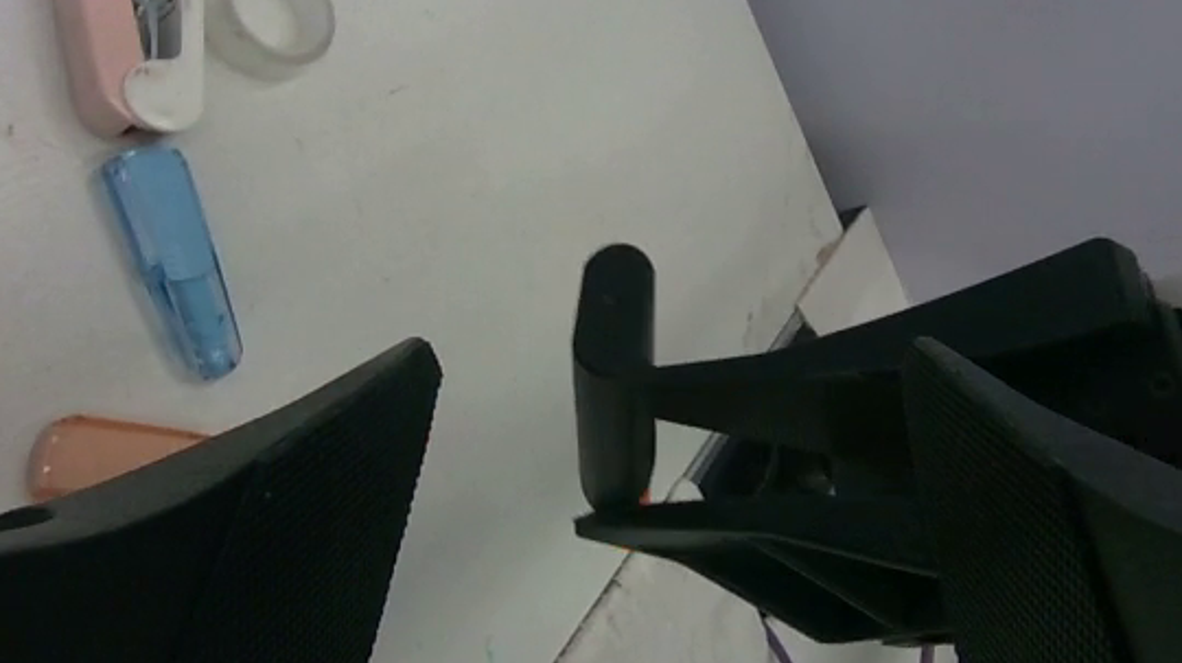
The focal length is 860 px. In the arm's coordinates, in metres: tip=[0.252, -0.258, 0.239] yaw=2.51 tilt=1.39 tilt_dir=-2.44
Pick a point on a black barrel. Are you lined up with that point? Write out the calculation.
Black barrel: pixel (611, 375)
Spot straight below the gripper: (99, 502)
Gap right in the picture ~ 0.024 m
Gap up in the picture ~ 0.014 m
Picture right, in the arm's axes = (cos(yaw), sin(yaw)) = (cos(2.51), sin(2.51)) = (-0.807, 0.590)
Picture up, in the arm's axes = (-sin(yaw), cos(yaw)) = (-0.590, -0.807)
Move = gap right * picture right + gap up * picture up = 0.024 * (-0.807, 0.590) + 0.014 * (-0.590, -0.807) = (-0.028, 0.003) m
Target = tip + move = (0.252, -0.258) + (-0.028, 0.003) = (0.224, -0.255) m
Length of the move = sqrt((-0.028)**2 + 0.003**2) = 0.028 m
Lined up (within 0.02 m)? 0.028 >= 0.02, so no
